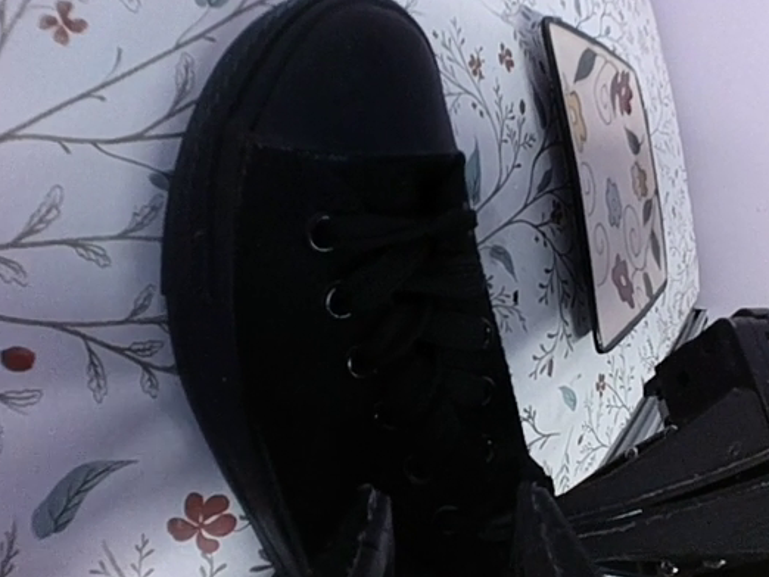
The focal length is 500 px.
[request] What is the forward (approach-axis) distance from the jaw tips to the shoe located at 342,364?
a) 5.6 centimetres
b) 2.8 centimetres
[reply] b
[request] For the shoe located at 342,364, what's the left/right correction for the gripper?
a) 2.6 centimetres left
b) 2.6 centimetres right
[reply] a
